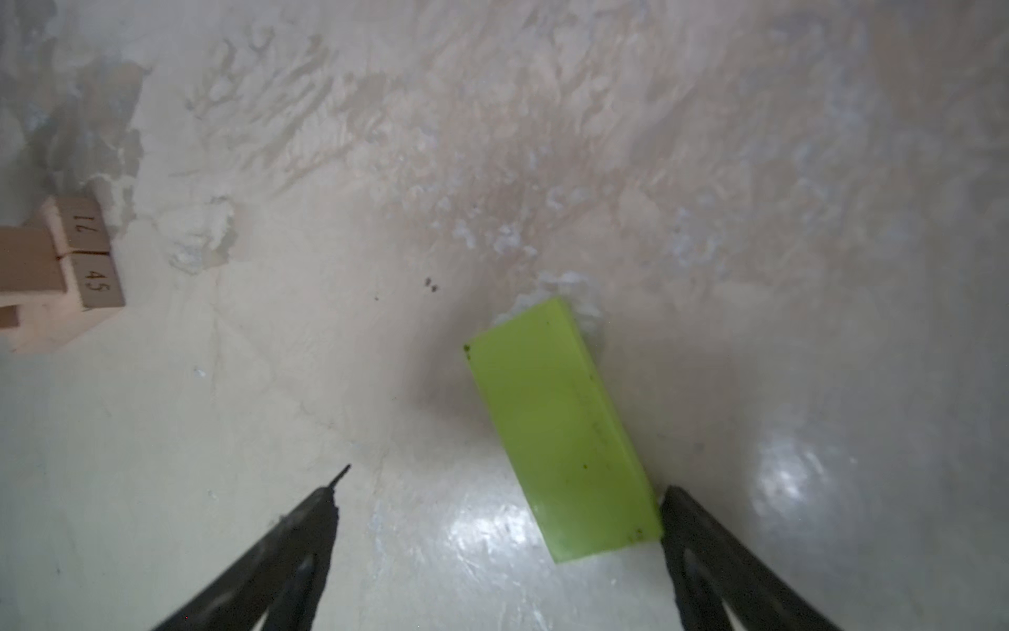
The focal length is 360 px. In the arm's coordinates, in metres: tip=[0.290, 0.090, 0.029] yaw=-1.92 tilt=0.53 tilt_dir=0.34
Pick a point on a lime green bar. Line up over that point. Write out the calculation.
Lime green bar: pixel (579, 471)
Where the gripper would land: (516, 478)
Error right in the picture ≈ 0.021 m
Error up in the picture ≈ 0.012 m
Picture right, in the arm's axes = (cos(yaw), sin(yaw)) = (cos(-1.92), sin(-1.92)) = (-0.342, -0.940)
Picture up, in the arm's axes = (-sin(yaw), cos(yaw)) = (0.940, -0.342)
Move = error right · picture right + error up · picture up = 0.021 · (-0.342, -0.940) + 0.012 · (0.940, -0.342) = (0.004, -0.024) m
New position = tip + move = (0.290, 0.090) + (0.004, -0.024) = (0.294, 0.066) m
Distance to move = √(0.004² + (-0.024)²) = 0.024 m
Lined up already (within 0.02 m)? 0.024 ≥ 0.02, so no
